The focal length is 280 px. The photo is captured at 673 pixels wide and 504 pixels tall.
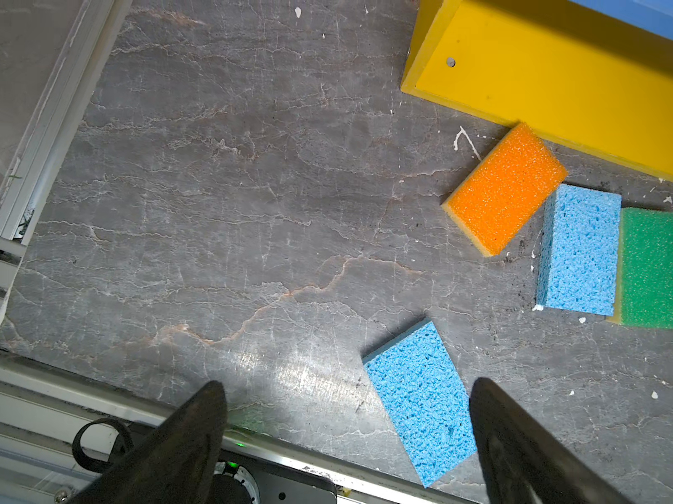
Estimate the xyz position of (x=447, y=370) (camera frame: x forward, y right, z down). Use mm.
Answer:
(266, 106, 104)

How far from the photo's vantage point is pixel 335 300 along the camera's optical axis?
27.8 centimetres

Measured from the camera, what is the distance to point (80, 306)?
0.267 metres

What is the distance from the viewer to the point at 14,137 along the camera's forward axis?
0.998 ft

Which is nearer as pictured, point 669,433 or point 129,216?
point 129,216

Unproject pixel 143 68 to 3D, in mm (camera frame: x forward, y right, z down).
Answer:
(273, -185, -165)

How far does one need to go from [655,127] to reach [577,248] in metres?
0.166

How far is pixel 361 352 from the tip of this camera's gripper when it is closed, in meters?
0.188

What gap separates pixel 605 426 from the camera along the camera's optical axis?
291 mm

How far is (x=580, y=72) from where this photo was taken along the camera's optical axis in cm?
28.6

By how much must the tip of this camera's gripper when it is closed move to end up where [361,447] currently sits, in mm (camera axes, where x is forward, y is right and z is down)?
(181, 21, 128)

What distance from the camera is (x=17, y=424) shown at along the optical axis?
0.262 metres

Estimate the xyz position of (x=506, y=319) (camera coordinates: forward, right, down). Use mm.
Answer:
(287, 176, 65)

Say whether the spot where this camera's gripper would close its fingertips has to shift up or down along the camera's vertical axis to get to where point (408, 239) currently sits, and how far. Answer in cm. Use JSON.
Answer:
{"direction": "up", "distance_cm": 5.9}

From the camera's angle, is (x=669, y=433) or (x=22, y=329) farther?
(x=669, y=433)

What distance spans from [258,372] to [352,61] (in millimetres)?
303

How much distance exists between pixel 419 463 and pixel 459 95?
335mm

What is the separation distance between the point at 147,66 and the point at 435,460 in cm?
44.1

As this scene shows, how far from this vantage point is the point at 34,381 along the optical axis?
26.4 centimetres

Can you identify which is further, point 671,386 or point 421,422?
point 671,386

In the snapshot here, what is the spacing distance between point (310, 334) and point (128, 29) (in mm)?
326

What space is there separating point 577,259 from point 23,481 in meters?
0.537

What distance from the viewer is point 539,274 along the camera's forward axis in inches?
11.40

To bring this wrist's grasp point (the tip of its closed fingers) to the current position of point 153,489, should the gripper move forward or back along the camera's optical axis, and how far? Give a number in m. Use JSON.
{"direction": "back", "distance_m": 0.029}

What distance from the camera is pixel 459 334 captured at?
284 millimetres
